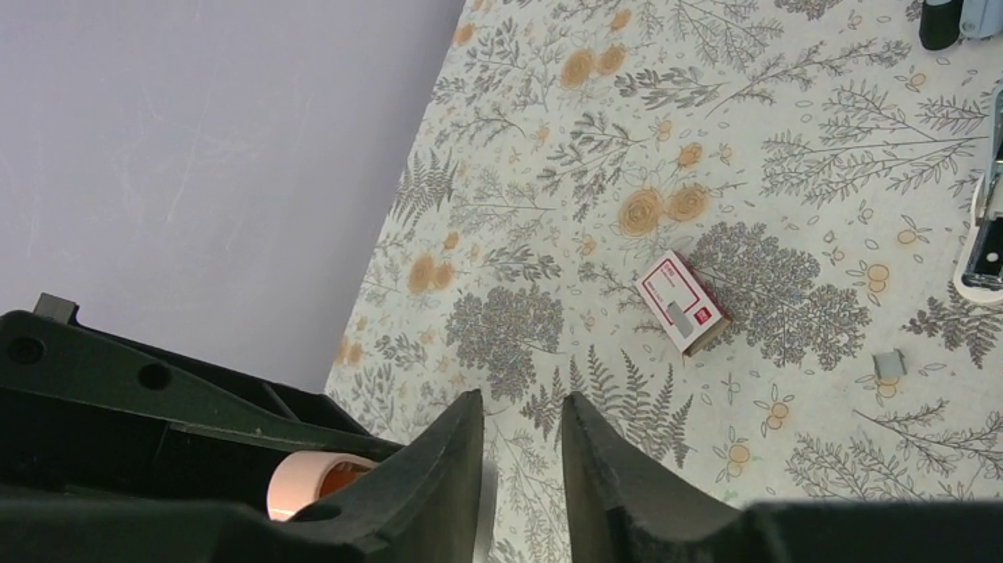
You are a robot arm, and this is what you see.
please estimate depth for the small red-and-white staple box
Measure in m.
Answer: about 0.394 m
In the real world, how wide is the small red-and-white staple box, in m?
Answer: about 0.037 m
